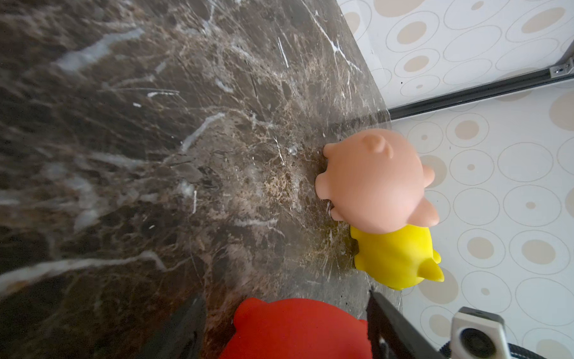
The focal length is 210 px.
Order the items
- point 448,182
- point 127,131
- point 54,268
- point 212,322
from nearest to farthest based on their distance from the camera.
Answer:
point 54,268, point 127,131, point 212,322, point 448,182

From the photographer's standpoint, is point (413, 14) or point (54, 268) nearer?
point (54, 268)

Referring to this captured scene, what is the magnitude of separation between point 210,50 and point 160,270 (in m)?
0.13

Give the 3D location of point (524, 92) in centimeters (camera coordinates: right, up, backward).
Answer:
(67.8, 23.1, -62.2)

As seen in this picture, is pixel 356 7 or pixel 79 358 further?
pixel 356 7

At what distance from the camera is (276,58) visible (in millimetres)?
204

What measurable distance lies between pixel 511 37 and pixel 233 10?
0.67 m

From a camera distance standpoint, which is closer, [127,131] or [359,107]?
[127,131]

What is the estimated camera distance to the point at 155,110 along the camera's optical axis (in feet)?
0.36

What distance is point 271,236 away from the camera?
176 millimetres

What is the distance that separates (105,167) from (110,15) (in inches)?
2.58

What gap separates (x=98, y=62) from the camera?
0.09m

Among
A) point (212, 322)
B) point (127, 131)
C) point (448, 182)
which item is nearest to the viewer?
point (127, 131)

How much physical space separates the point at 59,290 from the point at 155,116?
0.254ft

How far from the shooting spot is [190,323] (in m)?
0.08

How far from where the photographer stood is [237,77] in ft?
0.52

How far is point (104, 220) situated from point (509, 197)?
873mm

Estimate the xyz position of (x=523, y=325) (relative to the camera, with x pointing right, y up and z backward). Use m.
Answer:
(0.614, -0.355, -0.555)

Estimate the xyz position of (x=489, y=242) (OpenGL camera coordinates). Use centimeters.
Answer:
(58.0, -16.9, -61.5)

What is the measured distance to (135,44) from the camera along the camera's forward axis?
10.5cm

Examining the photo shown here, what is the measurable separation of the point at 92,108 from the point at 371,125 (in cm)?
50.9

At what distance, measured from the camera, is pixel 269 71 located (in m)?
0.19

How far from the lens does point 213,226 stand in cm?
13.2
